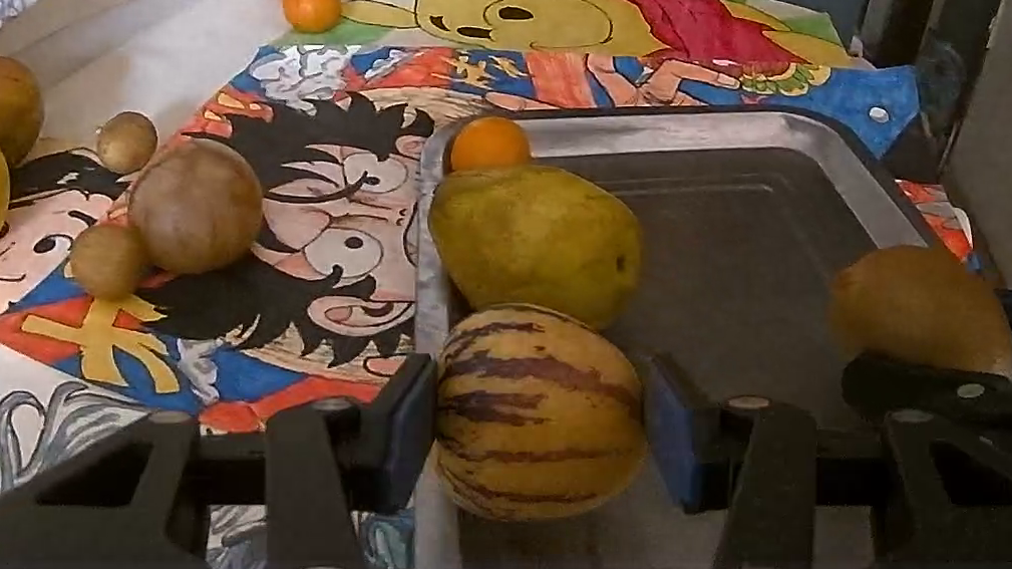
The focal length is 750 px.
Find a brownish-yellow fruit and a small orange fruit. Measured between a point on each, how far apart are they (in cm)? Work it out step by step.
Brownish-yellow fruit: pixel (196, 203), depth ≈ 23.2 cm
Small orange fruit: pixel (491, 144), depth ≈ 30.0 cm
Offset across the image ≈ 9.9 cm
Depth offset = 30.0 − 23.2 = 6.8 cm
Distance = √(offset across the image² + depth offset²) = √(9.9² + 6.8²) = 12.0 cm
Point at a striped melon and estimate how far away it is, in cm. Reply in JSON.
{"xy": [542, 430], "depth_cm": 12.9}
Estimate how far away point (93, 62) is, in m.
0.38
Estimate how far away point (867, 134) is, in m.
0.36
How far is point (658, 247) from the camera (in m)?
0.28
